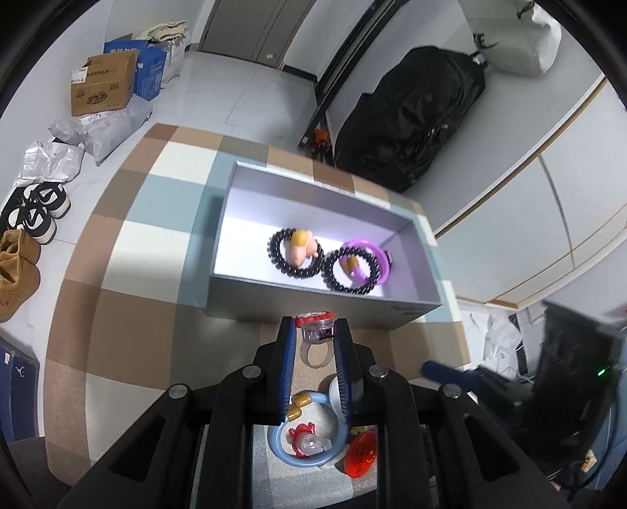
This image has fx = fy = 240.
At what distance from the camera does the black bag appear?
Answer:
15.3 inches
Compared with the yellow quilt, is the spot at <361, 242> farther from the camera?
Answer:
I can't find the yellow quilt in this picture.
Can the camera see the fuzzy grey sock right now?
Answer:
no
